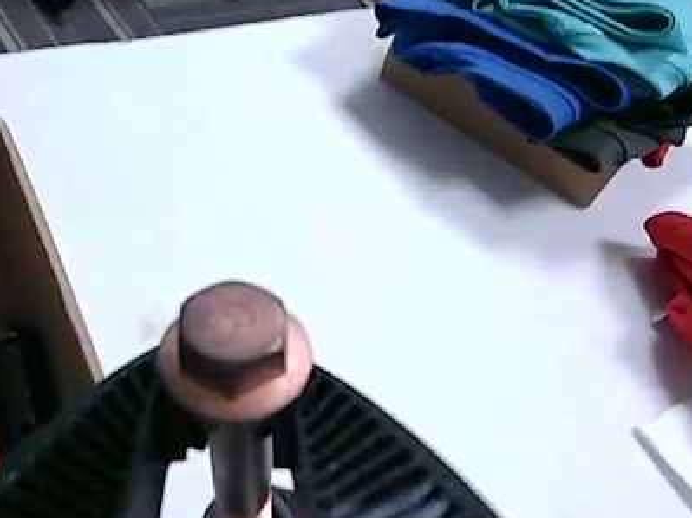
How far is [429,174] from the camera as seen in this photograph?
0.42 m

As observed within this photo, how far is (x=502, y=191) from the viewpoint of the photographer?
433 mm

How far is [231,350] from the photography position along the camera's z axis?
107 mm

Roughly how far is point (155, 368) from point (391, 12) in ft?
1.13

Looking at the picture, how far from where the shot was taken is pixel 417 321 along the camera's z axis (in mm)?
357

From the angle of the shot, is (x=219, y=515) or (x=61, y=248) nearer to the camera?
(x=219, y=515)

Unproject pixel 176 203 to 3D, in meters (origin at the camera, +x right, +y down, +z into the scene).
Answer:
(-0.076, -0.025, 0.348)

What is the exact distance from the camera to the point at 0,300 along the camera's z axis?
0.939 feet

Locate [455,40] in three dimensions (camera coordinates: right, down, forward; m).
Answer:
(0.056, -0.114, 0.414)

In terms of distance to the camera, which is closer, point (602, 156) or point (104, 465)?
point (104, 465)

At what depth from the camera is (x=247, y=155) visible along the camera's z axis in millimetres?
383

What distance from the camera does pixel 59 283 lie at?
25.1cm

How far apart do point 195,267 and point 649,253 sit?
25.1 centimetres

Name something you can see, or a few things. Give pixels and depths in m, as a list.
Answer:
- open cardboard box (47, 257): 0.257 m
- copper bolt (233, 350): 0.107 m

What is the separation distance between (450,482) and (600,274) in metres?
0.34

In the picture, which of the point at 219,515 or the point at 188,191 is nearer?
the point at 219,515

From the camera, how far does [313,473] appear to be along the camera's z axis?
0.10 m

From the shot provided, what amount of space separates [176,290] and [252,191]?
0.07 m
